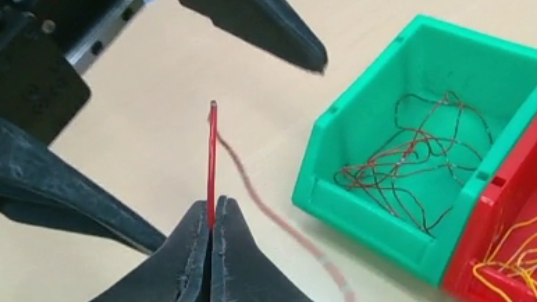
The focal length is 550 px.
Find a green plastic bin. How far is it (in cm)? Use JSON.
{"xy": [437, 60], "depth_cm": 45.0}
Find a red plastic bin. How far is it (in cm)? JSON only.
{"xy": [521, 192], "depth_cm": 36.3}
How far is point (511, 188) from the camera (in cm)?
33.7
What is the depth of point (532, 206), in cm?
39.1
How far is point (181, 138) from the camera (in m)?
0.526
